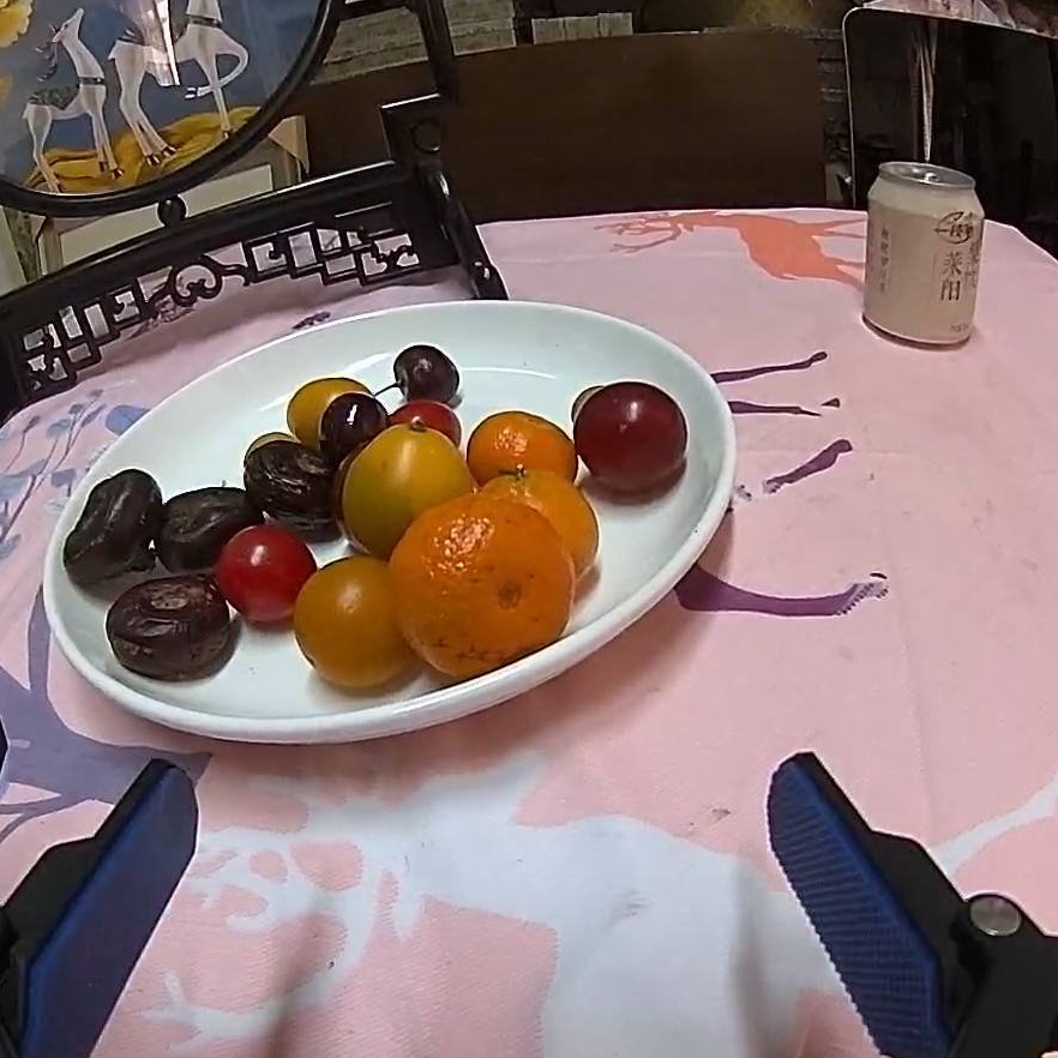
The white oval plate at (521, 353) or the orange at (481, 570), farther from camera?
the white oval plate
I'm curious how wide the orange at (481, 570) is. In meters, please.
around 0.043 m
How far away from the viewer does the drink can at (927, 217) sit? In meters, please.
around 0.284 m
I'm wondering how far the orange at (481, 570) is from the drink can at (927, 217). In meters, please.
around 0.297 m
